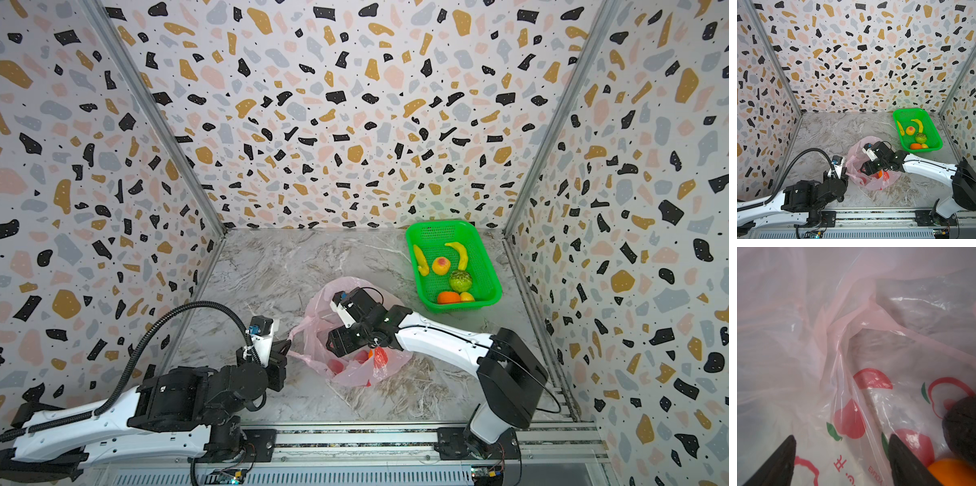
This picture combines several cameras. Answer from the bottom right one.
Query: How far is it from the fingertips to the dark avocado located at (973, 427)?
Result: I estimate 12.3 cm.
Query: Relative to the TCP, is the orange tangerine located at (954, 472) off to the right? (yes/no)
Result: yes
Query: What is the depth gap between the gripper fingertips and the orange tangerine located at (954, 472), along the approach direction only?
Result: Roughly 1.2 cm ahead of the tips.
